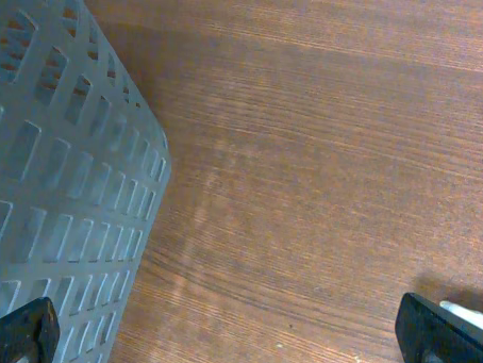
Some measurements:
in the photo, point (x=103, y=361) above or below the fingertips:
below
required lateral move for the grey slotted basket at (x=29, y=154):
left
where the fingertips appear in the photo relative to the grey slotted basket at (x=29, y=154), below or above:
below
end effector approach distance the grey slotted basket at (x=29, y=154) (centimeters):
8
